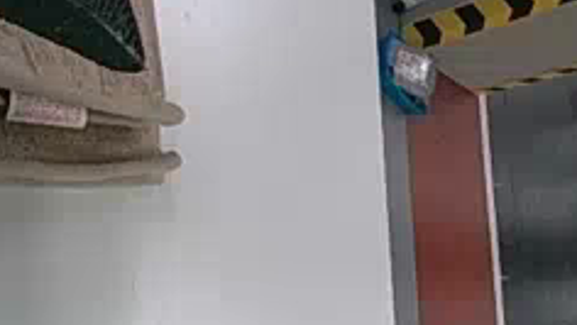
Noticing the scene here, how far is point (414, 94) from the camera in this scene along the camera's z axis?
2060mm

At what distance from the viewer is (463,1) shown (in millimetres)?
2076

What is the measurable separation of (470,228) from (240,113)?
8.410 feet

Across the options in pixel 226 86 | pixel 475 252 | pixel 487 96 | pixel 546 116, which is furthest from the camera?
pixel 546 116

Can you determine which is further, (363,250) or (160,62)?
(363,250)

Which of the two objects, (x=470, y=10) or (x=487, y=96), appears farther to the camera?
(x=487, y=96)

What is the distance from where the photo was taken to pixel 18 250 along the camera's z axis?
0.702 ft

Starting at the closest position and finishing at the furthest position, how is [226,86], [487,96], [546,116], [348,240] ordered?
[226,86] < [348,240] < [487,96] < [546,116]

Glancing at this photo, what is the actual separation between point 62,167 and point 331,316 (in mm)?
194

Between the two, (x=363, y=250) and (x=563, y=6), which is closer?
(x=363, y=250)

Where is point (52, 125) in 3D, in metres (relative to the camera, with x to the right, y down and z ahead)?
(-0.094, -0.014, 0.230)

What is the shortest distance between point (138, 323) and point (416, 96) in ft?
6.355

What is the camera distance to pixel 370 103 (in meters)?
0.422

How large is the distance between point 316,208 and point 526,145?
365.2 centimetres

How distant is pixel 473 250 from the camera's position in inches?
103.71

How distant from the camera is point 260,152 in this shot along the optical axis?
32.1 centimetres

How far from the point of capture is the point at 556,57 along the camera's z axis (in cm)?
233.6

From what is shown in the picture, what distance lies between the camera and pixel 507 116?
334.0cm

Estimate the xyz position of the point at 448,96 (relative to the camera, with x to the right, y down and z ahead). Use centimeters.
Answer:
(81.8, -33.6, 265.1)

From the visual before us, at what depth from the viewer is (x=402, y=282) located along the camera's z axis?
206.3cm

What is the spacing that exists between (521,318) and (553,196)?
1.298 m

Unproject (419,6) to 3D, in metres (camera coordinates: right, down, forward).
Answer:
(0.547, -0.648, 2.196)

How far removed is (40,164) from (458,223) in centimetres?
252.5
